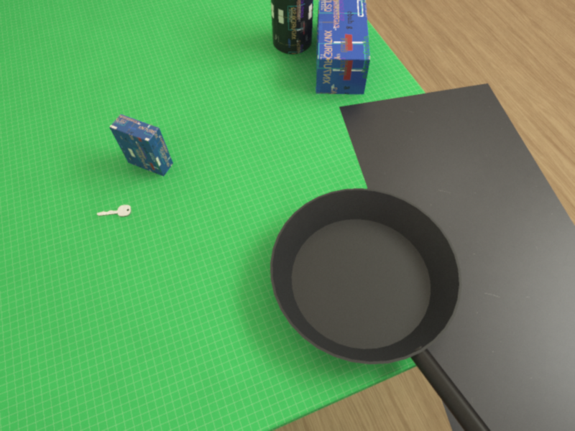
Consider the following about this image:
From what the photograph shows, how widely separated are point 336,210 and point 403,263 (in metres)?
0.12

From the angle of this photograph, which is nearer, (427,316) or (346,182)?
(427,316)

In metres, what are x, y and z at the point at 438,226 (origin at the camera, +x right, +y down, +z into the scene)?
(0.200, 0.015, 0.583)

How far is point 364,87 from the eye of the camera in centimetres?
75.6

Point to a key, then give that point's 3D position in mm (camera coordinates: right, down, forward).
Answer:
[120,211], at (-248, -6, 652)

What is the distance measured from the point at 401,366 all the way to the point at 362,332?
0.198ft

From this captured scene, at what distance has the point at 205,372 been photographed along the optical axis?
536 mm

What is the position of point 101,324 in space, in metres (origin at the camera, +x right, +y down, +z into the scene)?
(-0.241, 0.141, 0.569)

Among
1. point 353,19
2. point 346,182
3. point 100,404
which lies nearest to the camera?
point 100,404

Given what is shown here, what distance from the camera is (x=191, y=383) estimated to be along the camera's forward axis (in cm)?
53.0

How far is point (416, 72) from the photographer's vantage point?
165.7cm

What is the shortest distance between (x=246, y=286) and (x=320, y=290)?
0.10 metres

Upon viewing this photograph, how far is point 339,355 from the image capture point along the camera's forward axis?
500 millimetres

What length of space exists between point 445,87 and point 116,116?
126.3cm

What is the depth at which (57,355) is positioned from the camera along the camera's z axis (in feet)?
1.80

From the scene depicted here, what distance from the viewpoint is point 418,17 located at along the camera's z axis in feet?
5.98

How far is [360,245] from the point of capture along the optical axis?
0.62m
